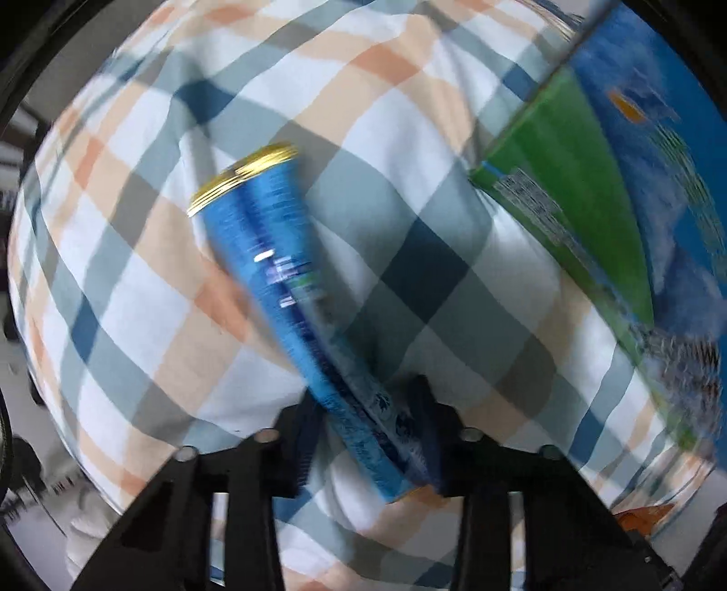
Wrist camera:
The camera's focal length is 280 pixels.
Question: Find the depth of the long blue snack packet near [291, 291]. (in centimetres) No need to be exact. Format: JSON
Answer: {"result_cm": 9}

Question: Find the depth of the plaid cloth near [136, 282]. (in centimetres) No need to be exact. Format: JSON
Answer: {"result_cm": 9}

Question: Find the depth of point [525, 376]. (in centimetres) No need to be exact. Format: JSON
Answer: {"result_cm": 11}

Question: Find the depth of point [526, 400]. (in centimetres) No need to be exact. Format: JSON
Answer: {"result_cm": 11}

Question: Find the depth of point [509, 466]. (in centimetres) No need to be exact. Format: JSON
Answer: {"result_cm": 6}

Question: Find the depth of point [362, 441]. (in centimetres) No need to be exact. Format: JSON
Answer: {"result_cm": 10}

